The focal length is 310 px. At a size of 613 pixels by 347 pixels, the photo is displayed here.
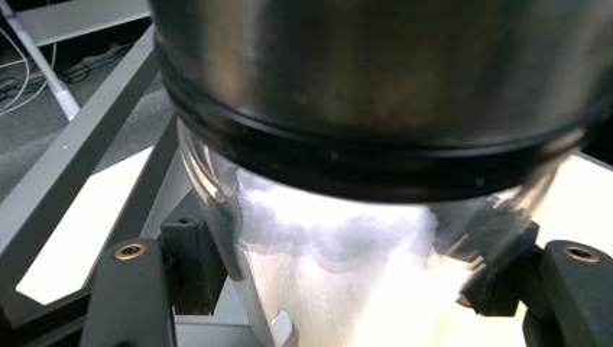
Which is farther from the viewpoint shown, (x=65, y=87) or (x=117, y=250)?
(x=65, y=87)

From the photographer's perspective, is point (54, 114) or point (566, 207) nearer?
point (566, 207)

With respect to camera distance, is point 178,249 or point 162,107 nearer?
point 178,249

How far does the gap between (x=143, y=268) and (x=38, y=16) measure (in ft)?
5.52

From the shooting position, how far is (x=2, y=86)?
135.9 centimetres

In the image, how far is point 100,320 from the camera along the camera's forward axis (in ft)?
0.17

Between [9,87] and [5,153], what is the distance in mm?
409

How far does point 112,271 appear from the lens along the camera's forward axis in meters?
0.06

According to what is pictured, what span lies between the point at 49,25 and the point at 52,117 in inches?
14.62

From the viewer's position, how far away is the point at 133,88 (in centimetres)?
15.3

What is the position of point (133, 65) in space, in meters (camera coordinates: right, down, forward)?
(-0.090, -0.056, 0.162)

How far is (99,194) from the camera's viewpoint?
12.41 inches

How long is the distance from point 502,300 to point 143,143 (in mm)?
1364

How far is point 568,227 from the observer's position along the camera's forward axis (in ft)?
0.96

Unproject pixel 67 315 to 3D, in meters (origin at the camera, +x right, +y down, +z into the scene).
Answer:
(-0.050, 0.030, 0.065)

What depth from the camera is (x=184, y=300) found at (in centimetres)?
7.8

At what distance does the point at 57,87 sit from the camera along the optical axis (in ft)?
4.37

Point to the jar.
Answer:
(347, 245)
